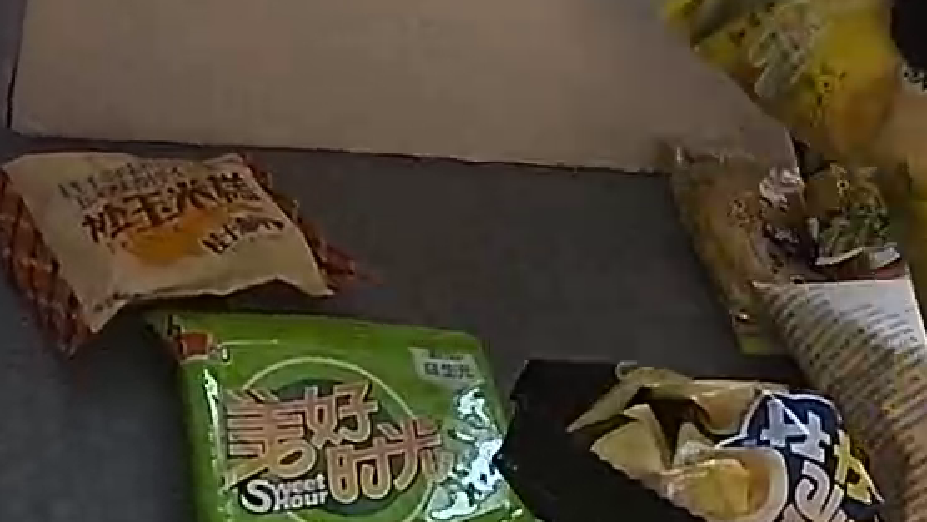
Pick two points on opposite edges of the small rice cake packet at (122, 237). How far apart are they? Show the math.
Physical span ~ 6.9 cm
Opposite edges: (1, 263), (285, 203)
Span in the image = sqrt((285 - 1)**2 + (263 - 203)**2) = 290 px
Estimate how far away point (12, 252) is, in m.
0.222
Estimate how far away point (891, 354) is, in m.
0.247
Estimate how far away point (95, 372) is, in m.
0.213
